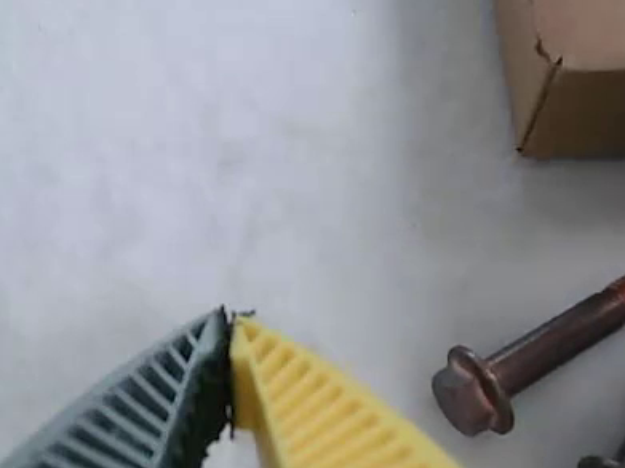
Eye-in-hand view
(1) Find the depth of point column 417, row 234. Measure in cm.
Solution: 19.5
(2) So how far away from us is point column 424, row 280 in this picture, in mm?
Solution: 189
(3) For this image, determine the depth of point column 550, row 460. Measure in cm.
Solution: 16.9
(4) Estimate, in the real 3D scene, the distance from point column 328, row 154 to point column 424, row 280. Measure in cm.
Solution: 4.6
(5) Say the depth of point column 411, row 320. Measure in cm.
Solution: 18.5
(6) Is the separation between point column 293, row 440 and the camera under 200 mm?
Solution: yes
